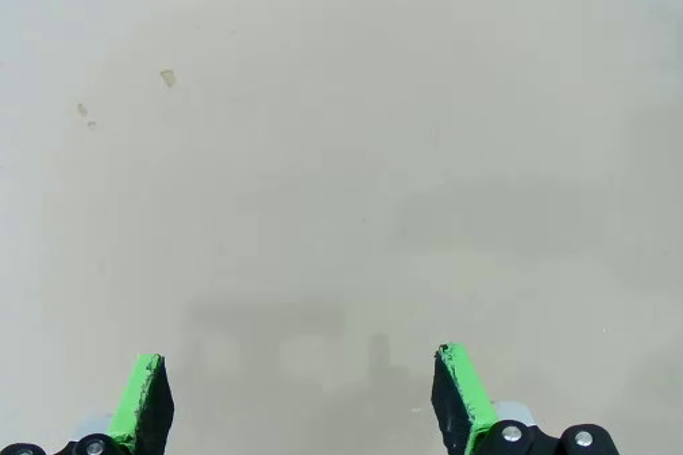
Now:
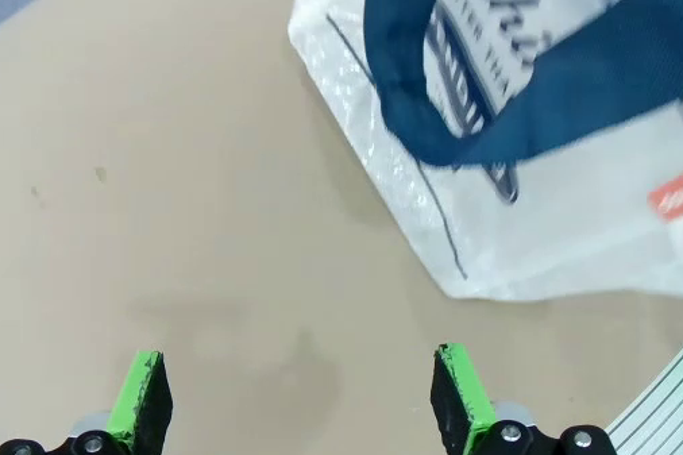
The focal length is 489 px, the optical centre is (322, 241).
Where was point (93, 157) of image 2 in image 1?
[158, 55]
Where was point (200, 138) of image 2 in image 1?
[299, 21]
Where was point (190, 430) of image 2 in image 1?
[296, 414]
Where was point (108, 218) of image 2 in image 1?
[178, 127]
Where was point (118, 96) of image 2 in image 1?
out of view
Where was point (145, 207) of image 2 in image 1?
[228, 109]
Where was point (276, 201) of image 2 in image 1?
[407, 92]
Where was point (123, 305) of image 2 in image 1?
[200, 242]
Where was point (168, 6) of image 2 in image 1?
out of view
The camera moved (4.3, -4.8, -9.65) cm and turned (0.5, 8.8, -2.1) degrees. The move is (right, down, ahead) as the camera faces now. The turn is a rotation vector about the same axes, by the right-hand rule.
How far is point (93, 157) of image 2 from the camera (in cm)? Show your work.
Match in image 1: (158, 55)
Lens distortion: too large to triangulate
Estimated depth ~ 34.7 cm
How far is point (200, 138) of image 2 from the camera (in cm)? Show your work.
Match in image 1: (299, 21)
Lens distortion: too large to triangulate
Estimated depth ~ 35.5 cm
